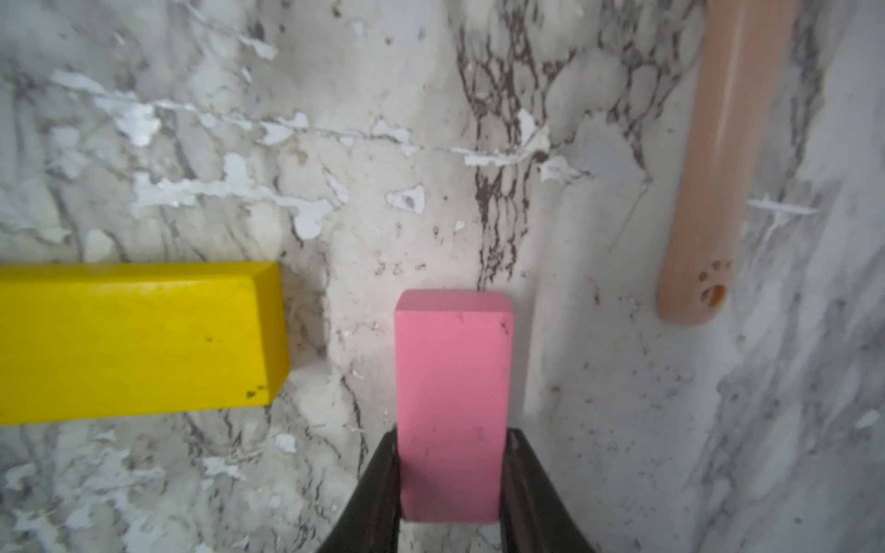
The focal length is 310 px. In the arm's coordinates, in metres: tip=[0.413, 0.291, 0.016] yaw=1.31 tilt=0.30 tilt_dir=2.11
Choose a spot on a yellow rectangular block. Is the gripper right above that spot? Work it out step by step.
Yellow rectangular block: pixel (121, 338)
Spot straight below the gripper: (446, 451)
Gap right in the picture ≈ -0.070 m
Gap up in the picture ≈ 0.044 m
Picture right, in the arm's axes = (cos(yaw), sin(yaw)) = (cos(1.31), sin(1.31)) = (0.258, 0.966)
Picture up, in the arm's axes = (-sin(yaw), cos(yaw)) = (-0.966, 0.258)
Move = gap right × picture right + gap up × picture up = -0.070 × (0.258, 0.966) + 0.044 × (-0.966, 0.258) = (-0.061, -0.056) m
Target = tip + move = (0.413, 0.291) + (-0.061, -0.056) = (0.352, 0.235) m
Distance to move = √((-0.061)² + (-0.056)²) = 0.083 m
Lined up (within 0.02 m)? 0.083 ≥ 0.02, so no
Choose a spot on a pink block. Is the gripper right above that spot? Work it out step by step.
Pink block: pixel (453, 327)
Spot straight below the gripper: (446, 451)
Gap right in the picture ≈ 0.000 m
Gap up in the picture ≈ 0.042 m
Picture right, in the arm's axes = (cos(yaw), sin(yaw)) = (cos(1.31), sin(1.31)) = (0.258, 0.966)
Picture up, in the arm's axes = (-sin(yaw), cos(yaw)) = (-0.966, 0.258)
Move = gap right × picture right + gap up × picture up = 0.000 × (0.258, 0.966) + 0.042 × (-0.966, 0.258) = (-0.041, 0.011) m
Target = tip + move = (0.413, 0.291) + (-0.041, 0.011) = (0.372, 0.302) m
Distance to move = √((-0.041)² + 0.011²) = 0.042 m
Lined up (within 0.02 m)? 0.042 ≥ 0.02, so no
